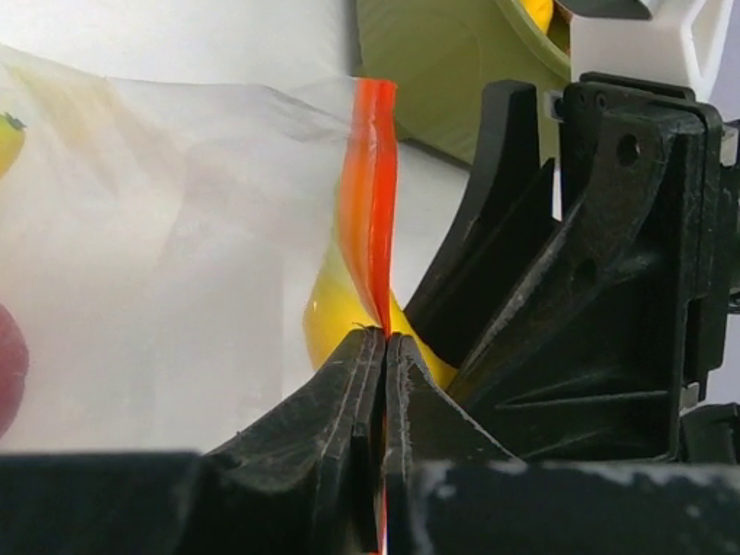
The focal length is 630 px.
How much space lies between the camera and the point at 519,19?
0.398 m

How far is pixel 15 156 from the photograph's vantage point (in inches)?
13.33

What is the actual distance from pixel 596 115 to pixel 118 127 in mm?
290

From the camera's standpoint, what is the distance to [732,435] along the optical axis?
52.0cm

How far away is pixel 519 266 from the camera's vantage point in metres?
0.222

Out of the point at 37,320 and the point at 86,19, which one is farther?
the point at 86,19

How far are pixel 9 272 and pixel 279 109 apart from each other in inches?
8.20

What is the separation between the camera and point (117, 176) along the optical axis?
36.7cm

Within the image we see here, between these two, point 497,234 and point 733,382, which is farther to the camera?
point 733,382

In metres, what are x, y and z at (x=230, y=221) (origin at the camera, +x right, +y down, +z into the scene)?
(-0.084, -0.034, 0.388)

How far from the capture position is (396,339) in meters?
0.138

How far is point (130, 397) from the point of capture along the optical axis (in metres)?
0.330

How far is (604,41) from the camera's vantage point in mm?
186

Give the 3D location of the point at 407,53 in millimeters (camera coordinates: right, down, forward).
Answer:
(29, -169, 471)

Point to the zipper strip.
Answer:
[371, 201]

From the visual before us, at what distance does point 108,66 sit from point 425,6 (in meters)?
0.217

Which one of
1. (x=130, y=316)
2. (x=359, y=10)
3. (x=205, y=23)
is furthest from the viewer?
(x=359, y=10)

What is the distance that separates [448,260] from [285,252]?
0.188 m
